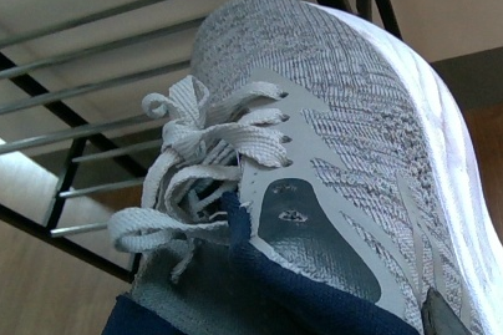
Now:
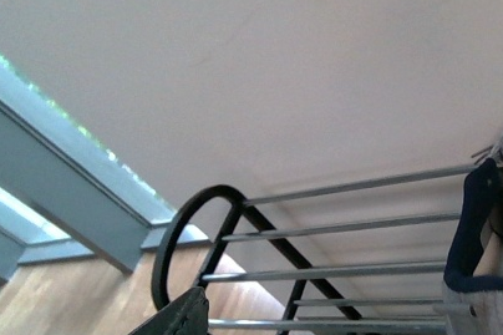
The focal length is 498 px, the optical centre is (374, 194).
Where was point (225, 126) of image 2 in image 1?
out of view
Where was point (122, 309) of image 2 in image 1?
out of view
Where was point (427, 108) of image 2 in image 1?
out of view
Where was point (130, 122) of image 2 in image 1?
out of view
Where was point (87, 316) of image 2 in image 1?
out of view
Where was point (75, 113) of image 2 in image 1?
out of view
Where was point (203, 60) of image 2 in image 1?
out of view
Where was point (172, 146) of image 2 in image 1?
out of view
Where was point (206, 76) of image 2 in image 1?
out of view
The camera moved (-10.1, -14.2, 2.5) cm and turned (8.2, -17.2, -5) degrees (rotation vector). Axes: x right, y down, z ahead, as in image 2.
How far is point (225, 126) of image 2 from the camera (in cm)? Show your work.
Match in image 1: out of view, so can't triangulate
Depth ≈ 59.6 cm
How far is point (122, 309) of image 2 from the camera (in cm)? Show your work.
Match in image 1: out of view, so can't triangulate
Depth ≈ 160.9 cm
